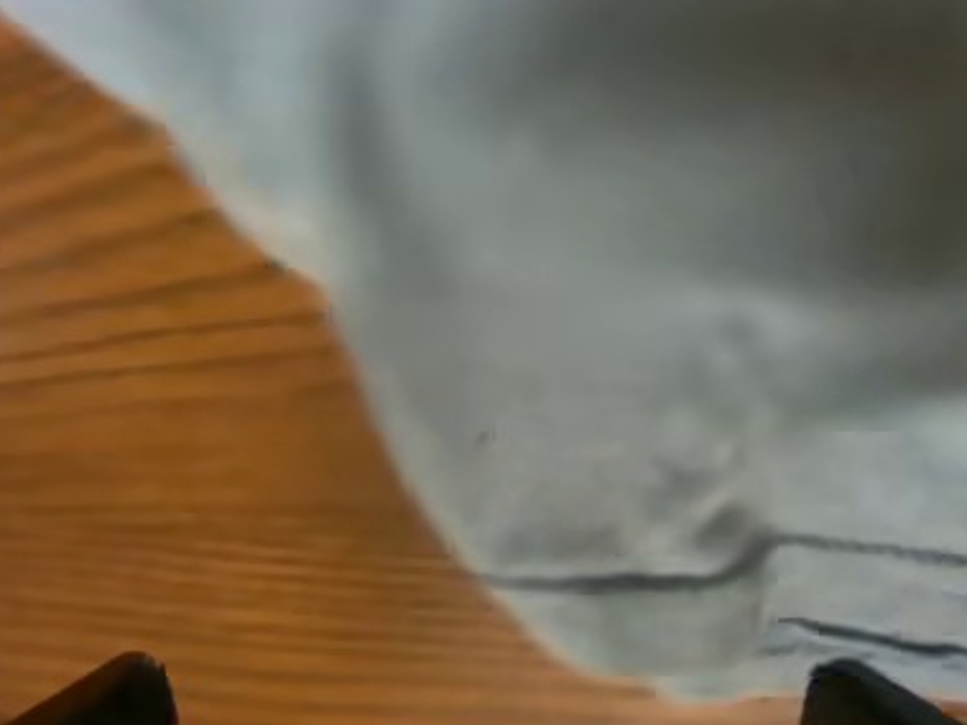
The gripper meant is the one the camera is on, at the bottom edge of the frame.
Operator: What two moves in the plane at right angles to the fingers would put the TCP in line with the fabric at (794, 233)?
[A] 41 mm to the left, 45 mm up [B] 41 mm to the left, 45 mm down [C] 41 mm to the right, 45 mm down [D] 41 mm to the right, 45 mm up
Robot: D
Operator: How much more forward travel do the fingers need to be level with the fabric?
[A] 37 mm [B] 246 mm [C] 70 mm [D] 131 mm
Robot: A
